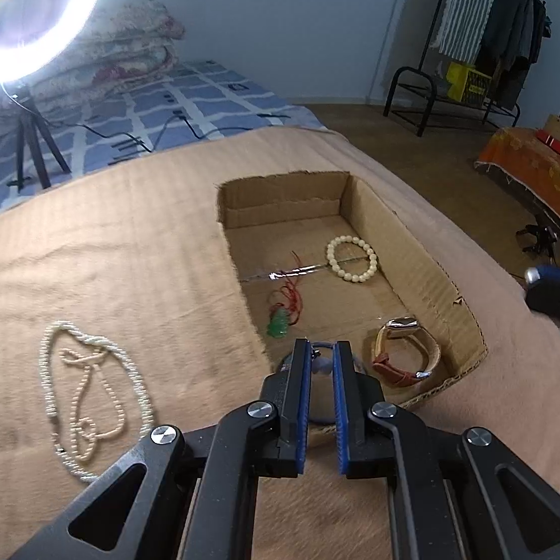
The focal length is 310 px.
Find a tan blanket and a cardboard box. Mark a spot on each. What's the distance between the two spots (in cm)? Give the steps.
Tan blanket: pixel (102, 254), depth ≈ 28.8 cm
Cardboard box: pixel (274, 220), depth ≈ 35.9 cm
Difference in the image plane ≈ 19.8 cm
Depth difference = 35.9 - 28.8 = 7.1 cm
Straight-line distance = sqrt(difference in the image plane^2 + depth difference^2) = sqrt(19.8^2 + 7.1^2) = 21.0 cm
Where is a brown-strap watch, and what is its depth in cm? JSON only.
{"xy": [406, 326], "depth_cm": 25.6}
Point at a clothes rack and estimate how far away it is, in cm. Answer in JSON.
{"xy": [431, 95], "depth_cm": 147.7}
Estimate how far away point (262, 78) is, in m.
1.478
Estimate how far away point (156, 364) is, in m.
0.225
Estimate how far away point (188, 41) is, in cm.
108.1
